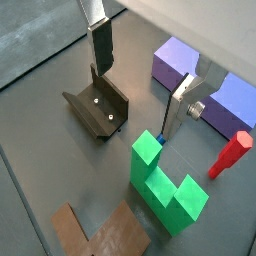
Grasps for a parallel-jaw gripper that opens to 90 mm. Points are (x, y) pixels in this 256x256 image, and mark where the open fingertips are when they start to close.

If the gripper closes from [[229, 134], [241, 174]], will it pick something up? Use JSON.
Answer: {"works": true}

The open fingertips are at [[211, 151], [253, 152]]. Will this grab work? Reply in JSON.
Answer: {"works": true}

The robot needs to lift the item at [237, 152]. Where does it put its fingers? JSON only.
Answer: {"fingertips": [[220, 138], [245, 167]]}

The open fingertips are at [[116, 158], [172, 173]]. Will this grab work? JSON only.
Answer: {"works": true}

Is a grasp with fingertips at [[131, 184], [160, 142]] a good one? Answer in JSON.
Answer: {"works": true}

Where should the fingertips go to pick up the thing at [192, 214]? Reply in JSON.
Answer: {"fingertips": [[132, 189], [167, 146]]}

